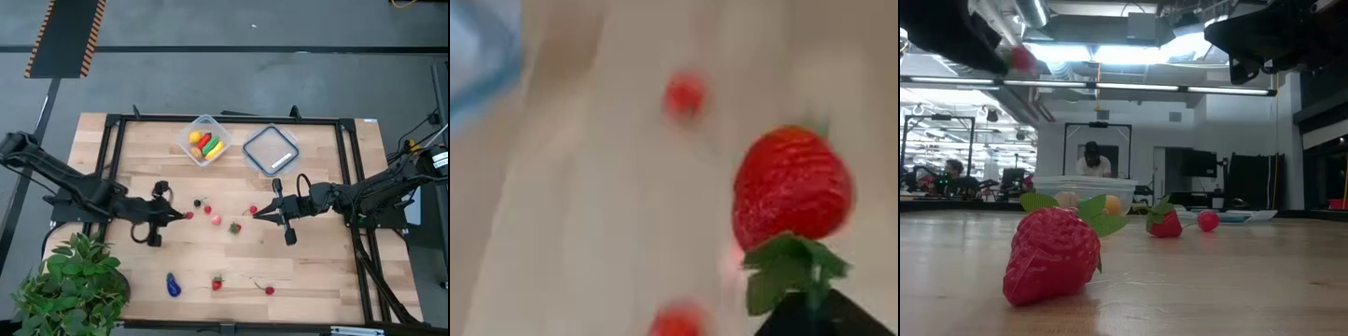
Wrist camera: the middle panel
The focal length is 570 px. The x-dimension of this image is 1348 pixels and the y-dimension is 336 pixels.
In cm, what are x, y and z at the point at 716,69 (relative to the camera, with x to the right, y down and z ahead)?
(3.1, -6.7, 39.5)

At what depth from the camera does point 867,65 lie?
0.361 m

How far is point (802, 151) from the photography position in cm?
11.2

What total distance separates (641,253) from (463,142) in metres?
0.170

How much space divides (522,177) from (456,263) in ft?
0.217

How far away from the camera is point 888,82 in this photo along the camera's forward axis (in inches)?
13.71

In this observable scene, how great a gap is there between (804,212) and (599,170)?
26.7 centimetres

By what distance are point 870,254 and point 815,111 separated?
10.7 cm

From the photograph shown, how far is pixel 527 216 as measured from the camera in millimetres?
355

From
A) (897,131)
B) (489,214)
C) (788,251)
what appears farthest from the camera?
(489,214)

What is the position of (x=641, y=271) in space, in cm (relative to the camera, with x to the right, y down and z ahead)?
(-1.7, 5.7, 30.9)

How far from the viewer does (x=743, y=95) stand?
1.226 feet

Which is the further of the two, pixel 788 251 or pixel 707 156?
pixel 707 156

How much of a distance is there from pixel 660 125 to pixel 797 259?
10.91 inches

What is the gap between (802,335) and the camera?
8.1cm

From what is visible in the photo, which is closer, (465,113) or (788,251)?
(788,251)

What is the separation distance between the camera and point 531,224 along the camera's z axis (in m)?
0.350

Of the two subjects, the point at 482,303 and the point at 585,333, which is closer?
the point at 585,333

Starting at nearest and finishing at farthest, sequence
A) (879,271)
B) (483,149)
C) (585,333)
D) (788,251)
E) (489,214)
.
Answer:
(788,251) < (879,271) < (585,333) < (489,214) < (483,149)

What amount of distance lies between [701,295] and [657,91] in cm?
15.9

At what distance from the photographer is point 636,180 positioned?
0.350 meters

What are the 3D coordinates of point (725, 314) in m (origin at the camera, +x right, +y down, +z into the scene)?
(0.026, 0.074, 0.280)

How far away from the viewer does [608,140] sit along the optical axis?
37.8cm
